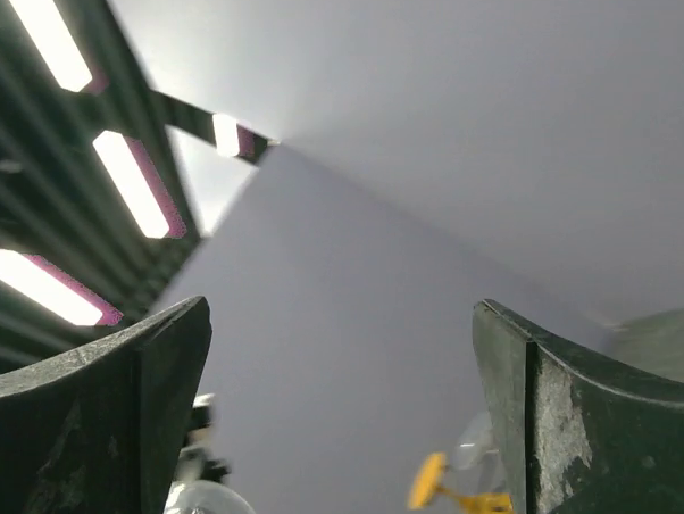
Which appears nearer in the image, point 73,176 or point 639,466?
point 639,466

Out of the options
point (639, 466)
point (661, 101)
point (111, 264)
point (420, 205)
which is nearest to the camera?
point (639, 466)

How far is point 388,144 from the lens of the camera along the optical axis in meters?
0.848

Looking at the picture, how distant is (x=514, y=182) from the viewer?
749 mm

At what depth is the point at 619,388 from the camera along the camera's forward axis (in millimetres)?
72

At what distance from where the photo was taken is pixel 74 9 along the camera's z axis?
208.5cm

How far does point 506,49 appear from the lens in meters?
0.549

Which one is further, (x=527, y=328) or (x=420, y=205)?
(x=420, y=205)

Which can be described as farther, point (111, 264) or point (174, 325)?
point (111, 264)

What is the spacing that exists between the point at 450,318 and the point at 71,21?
7.398 ft

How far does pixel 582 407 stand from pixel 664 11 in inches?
20.26

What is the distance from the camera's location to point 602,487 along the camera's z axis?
0.070 meters

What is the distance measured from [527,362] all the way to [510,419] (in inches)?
0.83

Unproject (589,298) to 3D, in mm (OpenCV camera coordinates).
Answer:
(528, 89, 931)

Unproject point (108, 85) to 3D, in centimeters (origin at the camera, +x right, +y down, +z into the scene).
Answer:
(-128.7, -94.4, 248.1)

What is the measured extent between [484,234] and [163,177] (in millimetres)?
2853

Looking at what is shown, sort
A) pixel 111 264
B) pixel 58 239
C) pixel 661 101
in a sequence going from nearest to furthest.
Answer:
pixel 661 101
pixel 58 239
pixel 111 264

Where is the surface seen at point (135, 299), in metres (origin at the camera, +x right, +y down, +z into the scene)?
(-1.710, 0.353, 3.758)

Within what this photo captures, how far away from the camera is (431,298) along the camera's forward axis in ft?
3.172

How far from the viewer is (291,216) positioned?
988 millimetres

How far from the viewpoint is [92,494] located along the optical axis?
3.36 inches

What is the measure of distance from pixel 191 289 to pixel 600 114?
2.534 ft

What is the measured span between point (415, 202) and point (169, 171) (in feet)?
8.959
